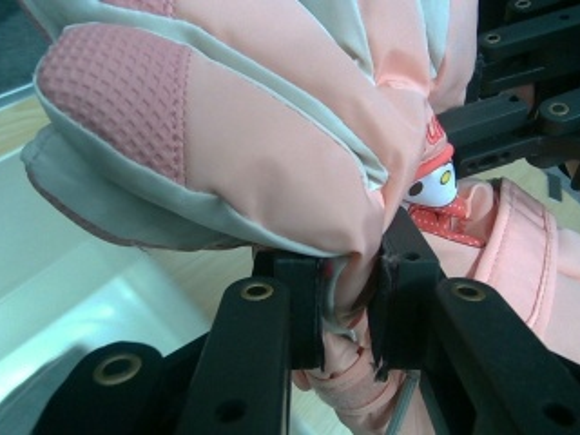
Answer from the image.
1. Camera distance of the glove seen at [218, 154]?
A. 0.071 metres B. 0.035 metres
A
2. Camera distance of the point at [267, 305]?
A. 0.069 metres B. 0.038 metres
A
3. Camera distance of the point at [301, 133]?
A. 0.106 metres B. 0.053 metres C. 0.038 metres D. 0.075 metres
D
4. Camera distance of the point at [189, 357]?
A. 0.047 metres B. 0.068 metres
B
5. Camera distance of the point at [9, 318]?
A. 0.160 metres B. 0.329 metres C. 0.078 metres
B
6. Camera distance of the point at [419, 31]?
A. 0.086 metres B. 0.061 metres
A
